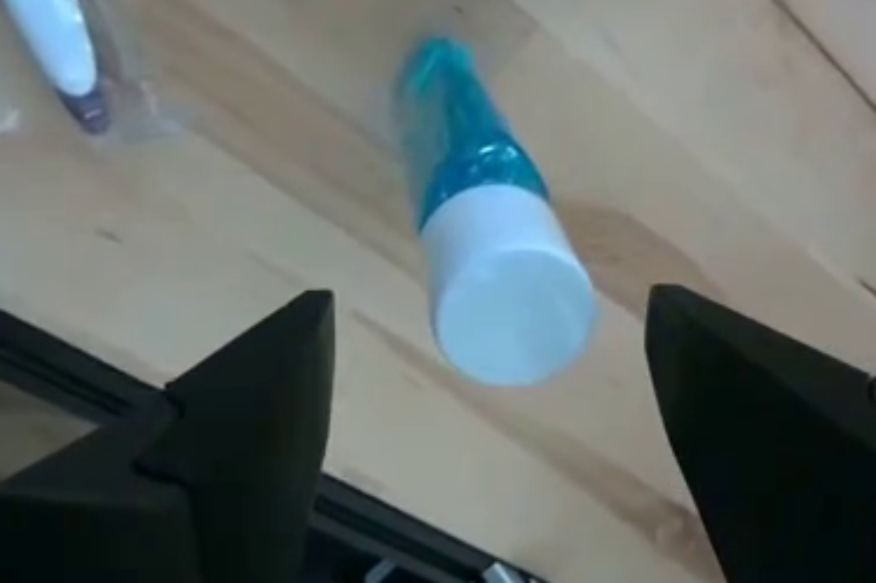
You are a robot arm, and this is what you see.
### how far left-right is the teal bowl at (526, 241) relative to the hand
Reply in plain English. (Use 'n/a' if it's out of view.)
n/a

